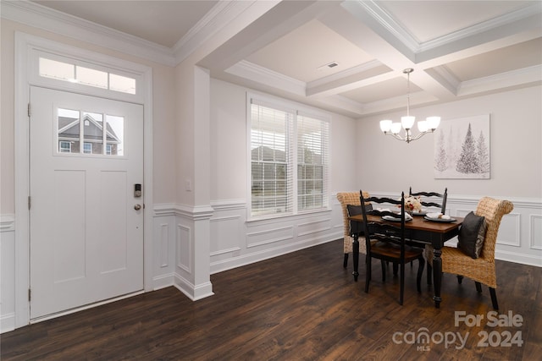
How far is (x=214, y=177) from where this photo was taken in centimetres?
363

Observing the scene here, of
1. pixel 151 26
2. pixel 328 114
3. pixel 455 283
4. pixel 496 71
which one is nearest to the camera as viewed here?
pixel 151 26

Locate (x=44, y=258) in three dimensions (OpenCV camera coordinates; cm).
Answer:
(-211, 72, 245)

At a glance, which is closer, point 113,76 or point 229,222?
point 113,76

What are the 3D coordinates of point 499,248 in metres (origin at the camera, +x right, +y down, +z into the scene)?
(3.65, 1.08, 4.20)

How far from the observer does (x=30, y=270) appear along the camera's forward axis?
238 centimetres

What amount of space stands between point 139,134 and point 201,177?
87 cm

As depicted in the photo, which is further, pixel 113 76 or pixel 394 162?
pixel 394 162

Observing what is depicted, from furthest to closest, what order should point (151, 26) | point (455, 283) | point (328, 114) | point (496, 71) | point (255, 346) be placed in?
point (328, 114) → point (496, 71) → point (455, 283) → point (151, 26) → point (255, 346)

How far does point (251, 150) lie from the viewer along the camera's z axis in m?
4.01

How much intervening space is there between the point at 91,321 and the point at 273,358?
1.73 m

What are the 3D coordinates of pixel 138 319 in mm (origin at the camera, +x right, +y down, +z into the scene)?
(-1232, 1291, 2443)

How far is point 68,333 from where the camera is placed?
2.23 meters

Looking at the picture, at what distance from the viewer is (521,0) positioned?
2322 mm

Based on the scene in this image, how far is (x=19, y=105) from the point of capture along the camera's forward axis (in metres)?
2.32

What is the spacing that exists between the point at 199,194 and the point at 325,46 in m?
2.27

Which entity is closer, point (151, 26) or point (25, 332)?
point (25, 332)

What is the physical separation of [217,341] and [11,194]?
218cm

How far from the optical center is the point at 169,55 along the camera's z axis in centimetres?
316

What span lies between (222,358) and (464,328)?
6.78ft

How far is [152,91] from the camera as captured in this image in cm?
307

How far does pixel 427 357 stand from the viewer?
194 centimetres

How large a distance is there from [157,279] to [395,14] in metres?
3.81
